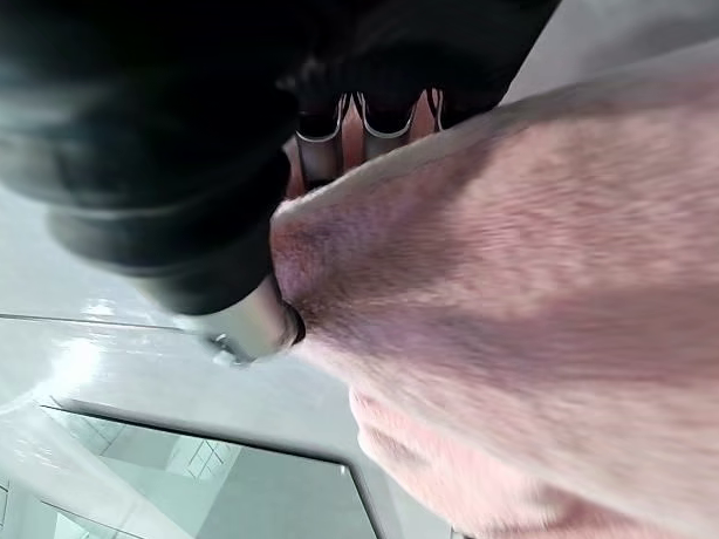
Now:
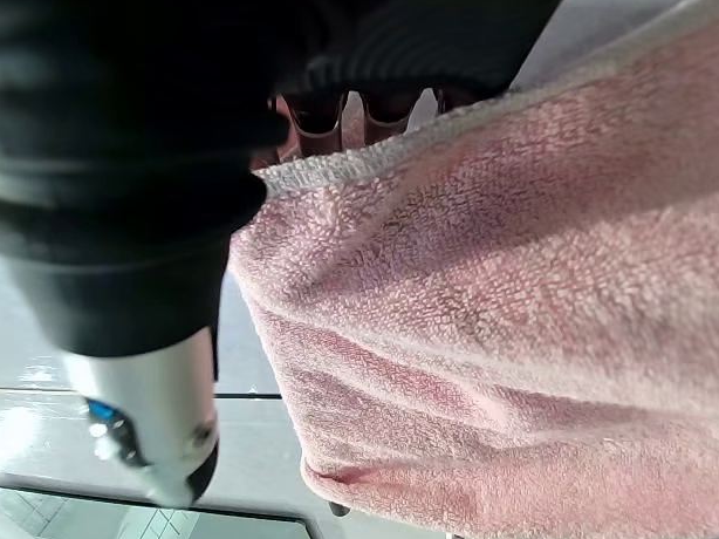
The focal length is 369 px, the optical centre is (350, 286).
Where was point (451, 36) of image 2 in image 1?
on the gripper
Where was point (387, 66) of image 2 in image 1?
on the gripper
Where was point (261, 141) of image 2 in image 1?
on the gripper
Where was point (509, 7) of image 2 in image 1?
on the gripper
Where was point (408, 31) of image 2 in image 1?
on the gripper
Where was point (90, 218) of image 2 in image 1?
on the gripper
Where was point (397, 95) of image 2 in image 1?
on the gripper
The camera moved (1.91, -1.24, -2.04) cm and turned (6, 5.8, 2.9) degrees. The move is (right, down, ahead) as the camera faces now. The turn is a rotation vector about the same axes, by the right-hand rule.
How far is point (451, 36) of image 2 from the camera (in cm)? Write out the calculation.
Same point in image 1: it moves with the camera, so can't triangulate
Depth by eye: about 7.3 cm
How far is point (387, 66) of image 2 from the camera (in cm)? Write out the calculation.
Same point in image 1: it moves with the camera, so can't triangulate
Depth by eye: about 8.0 cm
